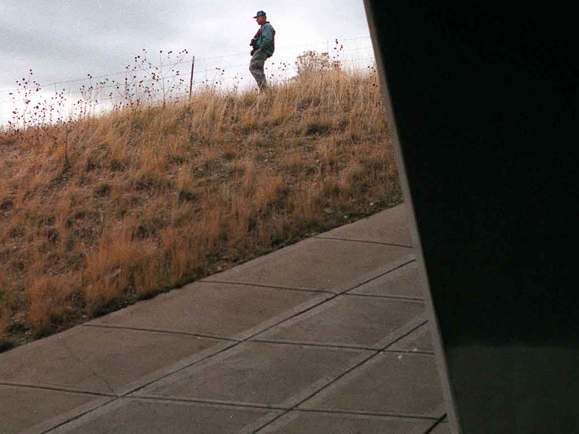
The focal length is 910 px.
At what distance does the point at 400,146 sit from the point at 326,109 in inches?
395

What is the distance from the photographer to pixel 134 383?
21.8 feet

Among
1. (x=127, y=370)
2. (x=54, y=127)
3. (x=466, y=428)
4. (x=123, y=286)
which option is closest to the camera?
(x=466, y=428)

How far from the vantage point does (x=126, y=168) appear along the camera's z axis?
12378mm

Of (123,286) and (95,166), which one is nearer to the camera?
(123,286)

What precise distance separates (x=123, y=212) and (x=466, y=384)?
7019 millimetres

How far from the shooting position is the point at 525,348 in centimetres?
459

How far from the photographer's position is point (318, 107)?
14.7 m

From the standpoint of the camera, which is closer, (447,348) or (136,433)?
(447,348)

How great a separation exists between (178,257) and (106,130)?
16.8 ft

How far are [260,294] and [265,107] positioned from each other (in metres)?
6.81

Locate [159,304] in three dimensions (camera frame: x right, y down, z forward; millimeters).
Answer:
(-1200, 808, 8375)

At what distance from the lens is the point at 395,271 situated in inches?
350

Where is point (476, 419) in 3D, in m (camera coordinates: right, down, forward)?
(0.93, 1.00, 4.55)

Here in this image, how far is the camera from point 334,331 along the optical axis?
7464mm

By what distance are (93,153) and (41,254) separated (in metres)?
3.25

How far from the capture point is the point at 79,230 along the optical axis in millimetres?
10498

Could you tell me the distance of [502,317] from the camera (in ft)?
15.1

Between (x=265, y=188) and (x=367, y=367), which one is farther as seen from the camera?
(x=265, y=188)

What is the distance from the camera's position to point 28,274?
30.5ft

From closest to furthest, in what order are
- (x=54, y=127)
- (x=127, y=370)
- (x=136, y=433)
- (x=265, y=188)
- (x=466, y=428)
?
(x=466, y=428), (x=136, y=433), (x=127, y=370), (x=265, y=188), (x=54, y=127)

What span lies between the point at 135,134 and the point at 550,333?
9863 millimetres

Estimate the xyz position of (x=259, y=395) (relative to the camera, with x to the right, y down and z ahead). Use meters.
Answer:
(-0.21, 1.24, 6.34)
